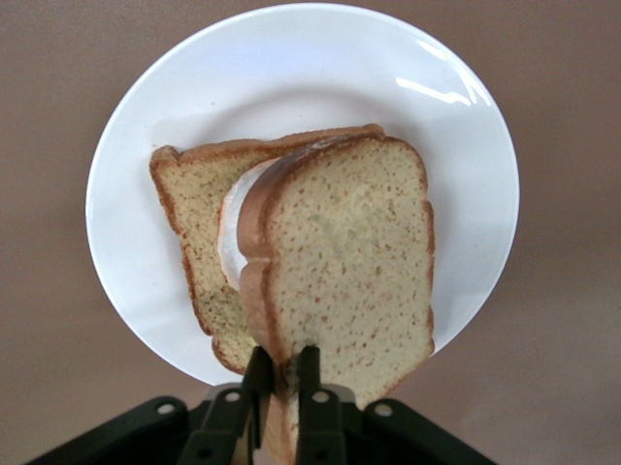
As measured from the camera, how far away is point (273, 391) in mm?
151

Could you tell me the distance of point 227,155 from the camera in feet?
0.575

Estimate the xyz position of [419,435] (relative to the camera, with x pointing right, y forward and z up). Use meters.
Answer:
(0.028, 0.099, -0.054)

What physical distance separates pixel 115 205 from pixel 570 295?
30.9cm

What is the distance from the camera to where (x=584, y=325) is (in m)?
0.291

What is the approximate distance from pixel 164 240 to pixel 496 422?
1.044 ft

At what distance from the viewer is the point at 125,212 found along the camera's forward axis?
0.595 feet

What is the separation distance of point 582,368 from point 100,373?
0.376 meters

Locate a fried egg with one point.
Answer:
(233,228)

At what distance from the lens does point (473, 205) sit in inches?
8.22

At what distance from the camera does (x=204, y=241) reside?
0.620ft

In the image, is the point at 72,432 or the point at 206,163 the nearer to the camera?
the point at 206,163

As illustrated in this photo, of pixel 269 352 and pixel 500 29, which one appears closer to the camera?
pixel 269 352

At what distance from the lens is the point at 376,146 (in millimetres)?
156

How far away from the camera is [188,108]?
0.555ft

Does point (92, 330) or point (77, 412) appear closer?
point (92, 330)

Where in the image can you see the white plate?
(291, 69)

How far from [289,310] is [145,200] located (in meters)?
0.094

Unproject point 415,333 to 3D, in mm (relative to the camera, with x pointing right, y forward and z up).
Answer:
(52, 187, -50)
